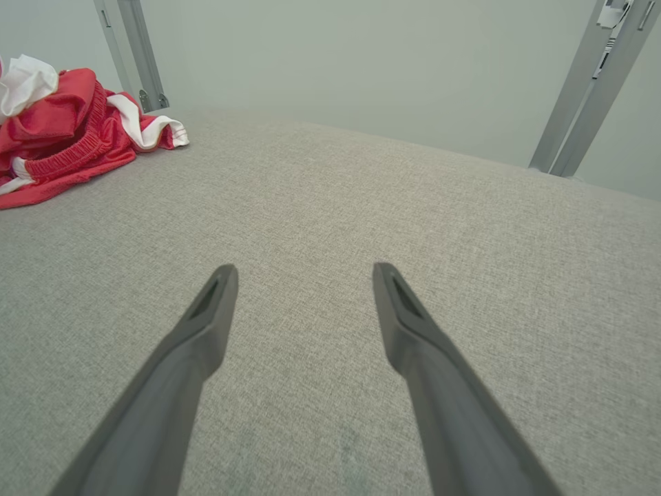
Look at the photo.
Camera distance of the point at x=65, y=27?
About 653 millimeters
Camera distance of the point at x=105, y=212?
About 291 millimeters
Camera distance of the point at x=147, y=218?
About 284 millimeters
Camera distance of the point at x=477, y=22?
About 559 millimeters
Camera distance of the point at x=635, y=120?
About 549 millimeters
Camera distance of the point at x=371, y=409?
About 175 millimeters
How far back from the lens is the point at x=578, y=362?
About 197 millimeters
